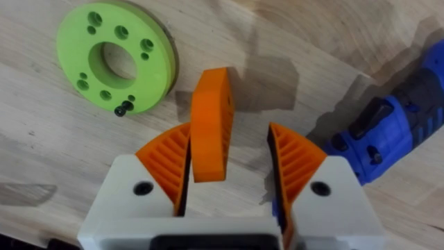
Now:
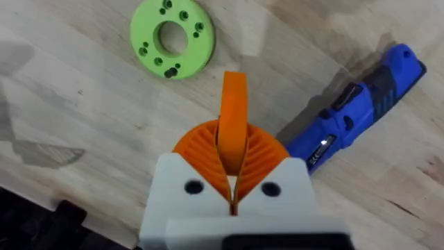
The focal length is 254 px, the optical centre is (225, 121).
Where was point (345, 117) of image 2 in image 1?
[370, 148]
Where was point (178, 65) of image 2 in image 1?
[132, 97]
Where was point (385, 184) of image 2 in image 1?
[427, 208]
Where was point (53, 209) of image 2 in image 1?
[45, 246]
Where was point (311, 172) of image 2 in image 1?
hidden
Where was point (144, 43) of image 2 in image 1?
[81, 74]
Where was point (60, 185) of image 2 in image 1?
[45, 226]
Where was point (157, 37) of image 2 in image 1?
[101, 62]
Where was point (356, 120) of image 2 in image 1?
[385, 151]
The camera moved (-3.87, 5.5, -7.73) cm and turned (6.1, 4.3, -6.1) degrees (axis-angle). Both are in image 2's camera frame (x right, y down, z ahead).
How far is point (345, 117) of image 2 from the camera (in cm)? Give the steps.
Match in image 1: (370, 148)
Lens distortion: small
Corrected for the turn = (370, 148) rotated by (-6.1, -4.3, 6.1) degrees = (343, 188)
Parallax in y = 188 - 117 = 71 px
Pixels from centre = 188 - 121 = 67 px
Depth = (focal length * move down - pixels from centre * move ahead) / parallax = (254 * 5.5 - 67 * (-7.73)) / 71 = (1397 - (-517.91)) / 71 = 1914.91 / 71 = 27.0 cm
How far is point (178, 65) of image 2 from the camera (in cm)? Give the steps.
Match in image 1: (132, 97)
Lens distortion: small
Corrected for the turn = (132, 97) rotated by (-6.1, -4.3, 6.1) degrees = (112, 113)
Parallax in x = 112 - 178 = -66 px
Pixels from centre = 112 - 225 = -113 px
Depth = (focal length * move right - pixels from centre * move ahead) / parallax = (254 * (-3.87) - (-113) * (-7.73)) / (-66) = (-982.98 - 873.49) / (-66) = -1856.47 / (-66) = 28.1 cm
